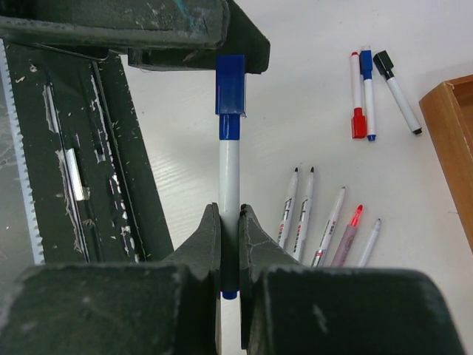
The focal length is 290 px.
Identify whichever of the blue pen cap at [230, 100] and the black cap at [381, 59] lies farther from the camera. black cap
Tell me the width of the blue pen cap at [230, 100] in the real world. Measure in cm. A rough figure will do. 1
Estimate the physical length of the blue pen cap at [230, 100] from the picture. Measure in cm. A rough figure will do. 2
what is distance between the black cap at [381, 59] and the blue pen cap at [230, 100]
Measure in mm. 293
